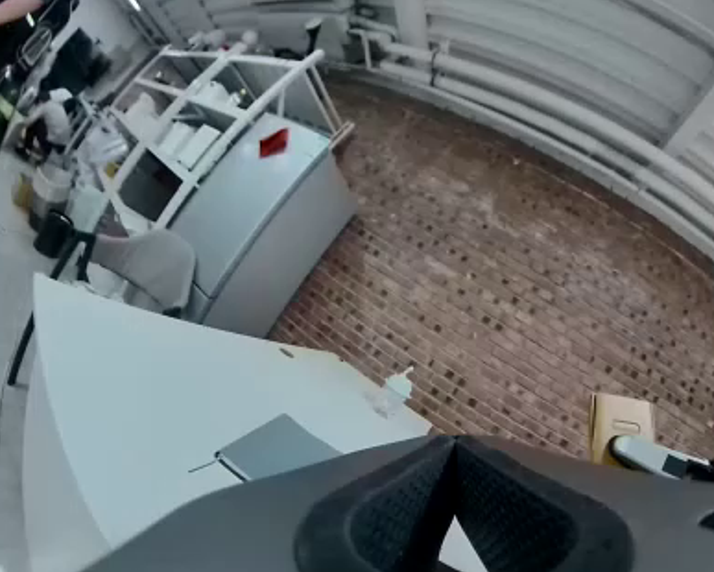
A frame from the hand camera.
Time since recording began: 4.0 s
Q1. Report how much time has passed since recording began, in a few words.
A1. 4.0 s

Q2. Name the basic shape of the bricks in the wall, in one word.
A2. Rectangular

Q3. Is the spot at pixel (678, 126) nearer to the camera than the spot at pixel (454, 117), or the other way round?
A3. the spot at pixel (678, 126)

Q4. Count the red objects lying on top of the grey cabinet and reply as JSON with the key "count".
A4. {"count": 1}

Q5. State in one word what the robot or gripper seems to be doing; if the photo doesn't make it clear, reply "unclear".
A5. Unclear

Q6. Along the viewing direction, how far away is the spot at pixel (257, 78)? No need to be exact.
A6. 6 feet

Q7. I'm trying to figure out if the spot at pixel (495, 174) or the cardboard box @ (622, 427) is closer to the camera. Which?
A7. the cardboard box @ (622, 427)

